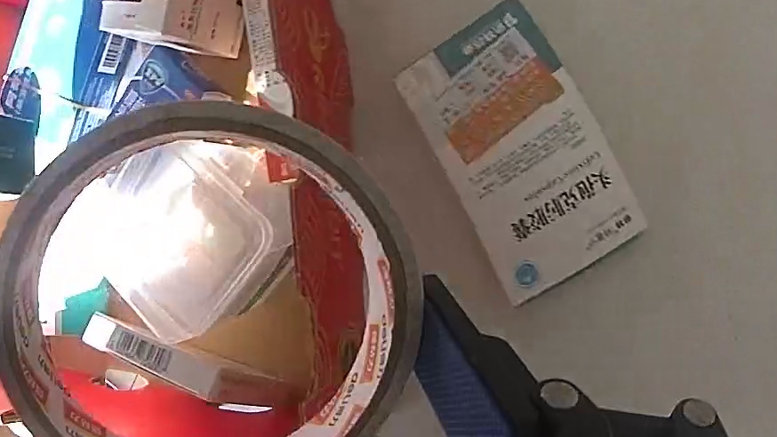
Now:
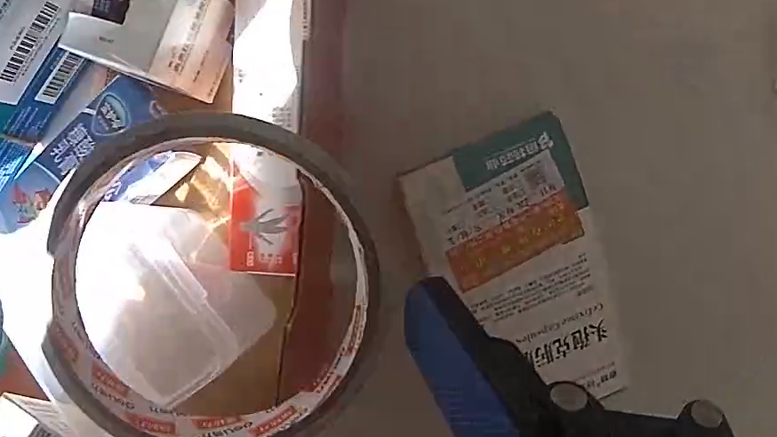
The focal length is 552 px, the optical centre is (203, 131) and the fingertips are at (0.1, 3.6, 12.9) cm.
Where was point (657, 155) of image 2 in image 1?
[618, 9]
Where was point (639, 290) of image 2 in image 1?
[631, 132]
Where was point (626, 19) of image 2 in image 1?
out of view
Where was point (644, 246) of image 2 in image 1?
[625, 92]
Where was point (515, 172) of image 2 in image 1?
[489, 52]
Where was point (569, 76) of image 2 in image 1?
out of view
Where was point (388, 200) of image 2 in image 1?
[389, 98]
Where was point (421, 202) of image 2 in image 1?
[415, 94]
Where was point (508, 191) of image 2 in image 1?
[487, 68]
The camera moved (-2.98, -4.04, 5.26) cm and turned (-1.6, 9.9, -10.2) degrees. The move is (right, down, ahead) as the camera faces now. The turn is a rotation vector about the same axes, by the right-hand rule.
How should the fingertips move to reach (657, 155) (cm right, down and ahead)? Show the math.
Same point in image 1: (618, 9)
Lens distortion: too large to triangulate
Estimated depth: about 17.4 cm
Right of the camera: about 19.2 cm
Down from the camera: about 1.0 cm
From the fingertips = (right, down, depth) - fingertips = (19.2, 1.0, 17.4) - (0.1, 3.6, 12.9) = (19.1, -2.6, 4.5) cm
Would the fingertips close on that exact spot? no
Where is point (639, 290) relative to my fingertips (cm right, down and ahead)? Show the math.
Same point in image 1: (631, 132)
Lens distortion: too large to triangulate
Estimated depth: about 17.0 cm
Right of the camera: about 18.3 cm
Down from the camera: about 6.7 cm
From the fingertips = (right, down, depth) - fingertips = (18.3, 6.7, 17.0) - (0.1, 3.6, 12.9) = (18.2, 3.1, 4.1) cm
Would the fingertips close on that exact spot? no
